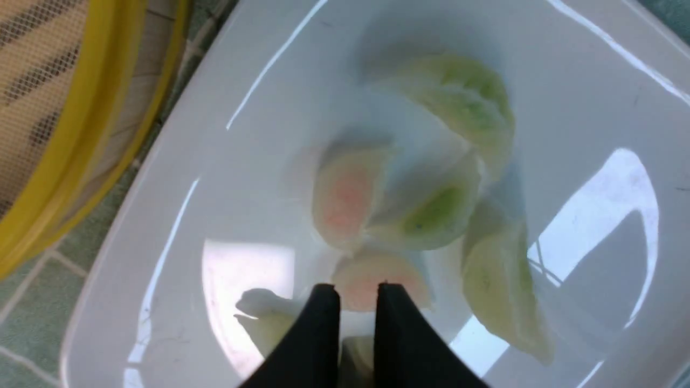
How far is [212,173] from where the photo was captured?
0.172 metres

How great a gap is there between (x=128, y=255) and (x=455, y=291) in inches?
4.90

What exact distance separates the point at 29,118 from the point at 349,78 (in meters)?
0.101

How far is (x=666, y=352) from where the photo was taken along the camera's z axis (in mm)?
221

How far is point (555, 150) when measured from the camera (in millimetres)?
192

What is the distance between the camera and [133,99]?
5.02 inches

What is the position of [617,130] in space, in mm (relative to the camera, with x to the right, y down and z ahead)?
(107, -28, 194)

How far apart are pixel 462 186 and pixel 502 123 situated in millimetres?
27

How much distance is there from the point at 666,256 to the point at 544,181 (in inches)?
2.77

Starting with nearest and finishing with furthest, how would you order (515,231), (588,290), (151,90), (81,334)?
(151,90) < (81,334) < (515,231) < (588,290)

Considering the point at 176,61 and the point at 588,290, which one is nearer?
the point at 176,61

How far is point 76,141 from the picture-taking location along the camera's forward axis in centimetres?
11.2

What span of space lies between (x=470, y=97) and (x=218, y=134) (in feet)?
0.291

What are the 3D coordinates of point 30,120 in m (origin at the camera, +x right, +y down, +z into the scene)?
(-0.093, -0.023, 0.144)

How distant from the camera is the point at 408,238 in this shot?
188 mm

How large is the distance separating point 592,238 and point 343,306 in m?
0.108

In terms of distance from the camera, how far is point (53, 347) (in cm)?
19.0

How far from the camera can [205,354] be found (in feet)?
0.626

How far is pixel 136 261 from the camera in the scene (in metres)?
0.170

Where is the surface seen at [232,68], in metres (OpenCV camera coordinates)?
(-0.037, -0.042, 0.157)

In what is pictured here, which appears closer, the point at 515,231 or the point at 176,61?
the point at 176,61

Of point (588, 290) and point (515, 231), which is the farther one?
point (588, 290)

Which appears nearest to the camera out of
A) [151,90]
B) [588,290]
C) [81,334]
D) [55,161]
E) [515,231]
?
[55,161]
